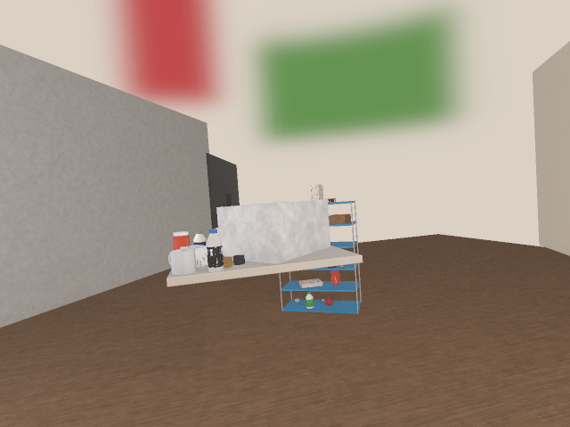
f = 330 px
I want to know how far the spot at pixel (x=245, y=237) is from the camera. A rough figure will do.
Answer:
1.3 m
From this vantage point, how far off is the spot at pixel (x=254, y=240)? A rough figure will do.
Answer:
1.3 m
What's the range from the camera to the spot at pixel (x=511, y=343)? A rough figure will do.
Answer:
1.9 m
